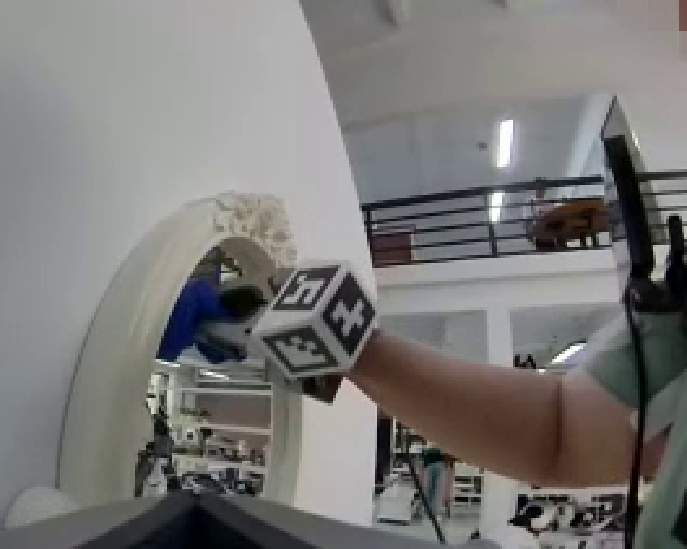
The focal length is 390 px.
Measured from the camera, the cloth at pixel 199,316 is 0.40 m away.
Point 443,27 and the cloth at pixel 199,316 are 5.81 m apart.
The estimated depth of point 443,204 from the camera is 4.72 m.
